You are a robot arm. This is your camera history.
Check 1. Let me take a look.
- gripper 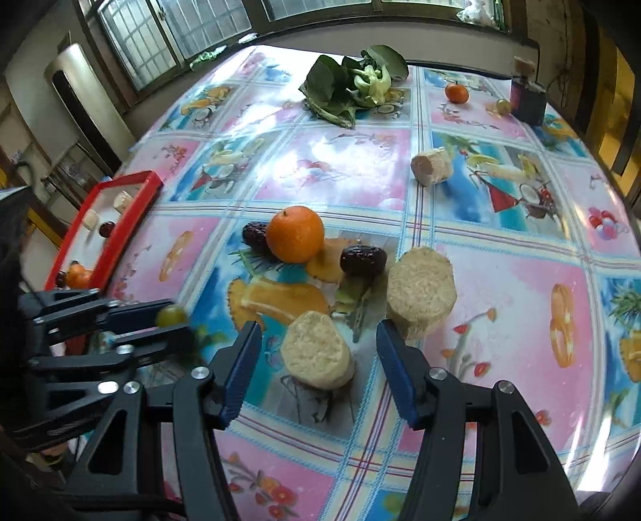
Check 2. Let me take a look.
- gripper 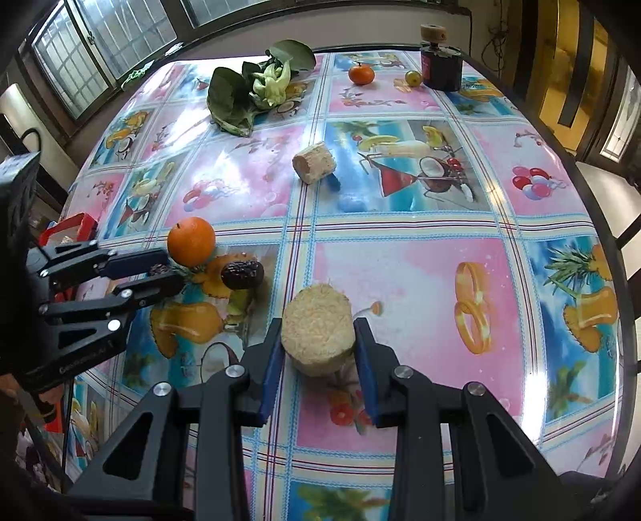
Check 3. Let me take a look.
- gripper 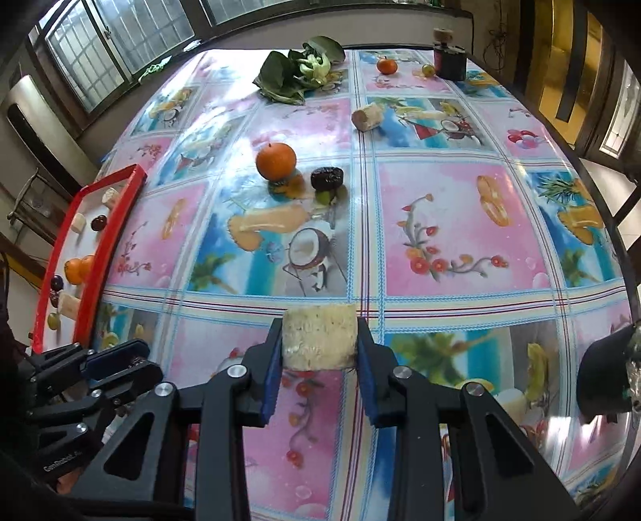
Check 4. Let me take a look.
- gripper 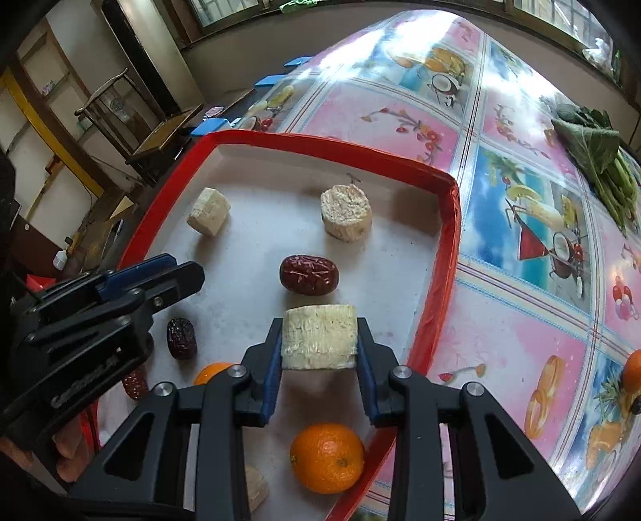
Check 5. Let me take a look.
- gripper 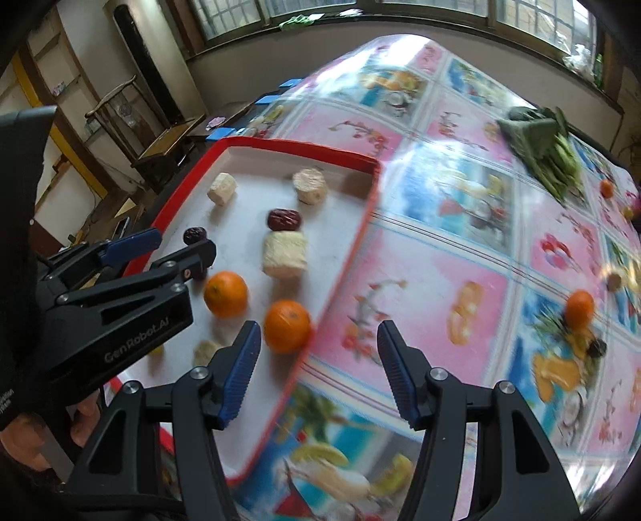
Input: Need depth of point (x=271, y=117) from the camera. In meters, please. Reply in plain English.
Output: Relative to the camera, point (x=271, y=117) sits at a depth of 0.292 m.
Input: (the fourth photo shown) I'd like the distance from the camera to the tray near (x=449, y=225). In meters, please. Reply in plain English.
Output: The distance from the camera to the tray near (x=449, y=225) is 0.123 m.
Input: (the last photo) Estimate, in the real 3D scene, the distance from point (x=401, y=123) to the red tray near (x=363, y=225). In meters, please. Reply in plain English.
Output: Point (x=401, y=123) and the red tray near (x=363, y=225) are 0.192 m apart.
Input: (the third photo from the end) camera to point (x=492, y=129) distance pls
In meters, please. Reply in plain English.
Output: The range from the camera to point (x=492, y=129) is 0.197 m.
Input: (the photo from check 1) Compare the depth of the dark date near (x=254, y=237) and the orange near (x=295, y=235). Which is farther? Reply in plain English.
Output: Between the dark date near (x=254, y=237) and the orange near (x=295, y=235), the more distant from the lens is the dark date.
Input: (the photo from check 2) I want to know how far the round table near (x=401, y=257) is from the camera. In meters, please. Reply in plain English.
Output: Seen from the camera, the round table near (x=401, y=257) lies at a depth of 0.141 m.
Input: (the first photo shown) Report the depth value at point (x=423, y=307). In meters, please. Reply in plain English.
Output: Point (x=423, y=307) lies at roughly 0.097 m from the camera.
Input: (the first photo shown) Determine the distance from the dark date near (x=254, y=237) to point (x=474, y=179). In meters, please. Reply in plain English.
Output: Taking depth into account, the dark date near (x=254, y=237) and point (x=474, y=179) are 0.177 m apart.
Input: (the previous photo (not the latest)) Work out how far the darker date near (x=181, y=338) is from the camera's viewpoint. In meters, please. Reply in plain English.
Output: Along the camera's viewing axis, the darker date near (x=181, y=338) is 0.126 m out.
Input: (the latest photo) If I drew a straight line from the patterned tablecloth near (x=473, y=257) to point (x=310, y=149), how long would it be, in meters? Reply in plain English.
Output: The vector from the patterned tablecloth near (x=473, y=257) to point (x=310, y=149) has a length of 0.187 m.
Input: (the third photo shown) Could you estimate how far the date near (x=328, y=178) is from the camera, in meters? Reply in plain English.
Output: The depth at the date near (x=328, y=178) is 0.183 m.
